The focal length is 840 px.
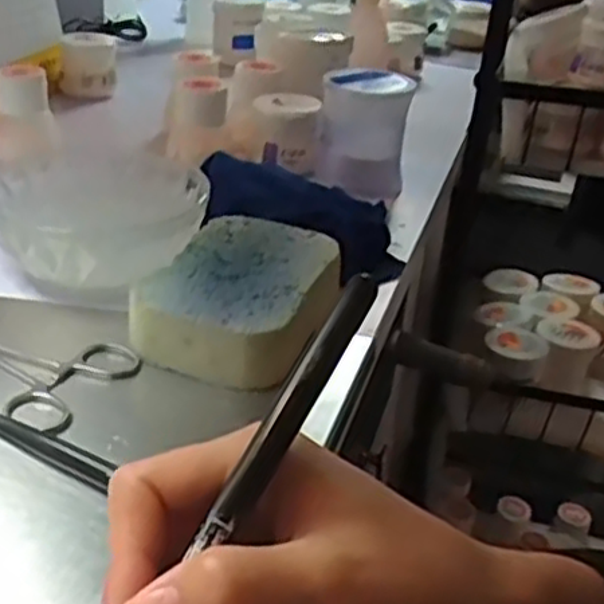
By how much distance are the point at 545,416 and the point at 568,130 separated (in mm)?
258

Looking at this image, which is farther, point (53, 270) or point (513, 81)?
point (513, 81)

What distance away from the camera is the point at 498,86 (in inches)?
25.12

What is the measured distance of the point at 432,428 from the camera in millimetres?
908

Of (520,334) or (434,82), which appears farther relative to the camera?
(434,82)

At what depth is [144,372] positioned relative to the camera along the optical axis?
38.3 cm

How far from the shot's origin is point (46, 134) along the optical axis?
0.605 metres

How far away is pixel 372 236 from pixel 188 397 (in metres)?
0.175

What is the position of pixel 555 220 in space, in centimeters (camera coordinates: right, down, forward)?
(31.1, -10.0, 106.0)

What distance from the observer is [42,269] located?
0.414m

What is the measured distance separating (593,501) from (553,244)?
1.057 feet

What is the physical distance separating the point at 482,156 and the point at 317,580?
0.843 meters

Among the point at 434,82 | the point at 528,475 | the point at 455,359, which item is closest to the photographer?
the point at 455,359

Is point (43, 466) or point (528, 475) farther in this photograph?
point (528, 475)

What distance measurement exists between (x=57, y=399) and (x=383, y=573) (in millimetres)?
194

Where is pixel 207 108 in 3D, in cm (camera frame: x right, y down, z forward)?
(-6.8, -13.9, 59.6)

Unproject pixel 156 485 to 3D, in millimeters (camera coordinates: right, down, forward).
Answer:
(-38, 48, 215)

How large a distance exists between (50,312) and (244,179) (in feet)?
0.492

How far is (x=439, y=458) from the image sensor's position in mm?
932

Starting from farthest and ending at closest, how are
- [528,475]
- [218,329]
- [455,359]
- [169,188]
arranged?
[528,475] → [455,359] → [169,188] → [218,329]

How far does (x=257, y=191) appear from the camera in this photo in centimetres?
49.6

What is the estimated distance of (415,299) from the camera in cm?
71.5

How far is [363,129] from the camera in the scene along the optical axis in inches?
23.42
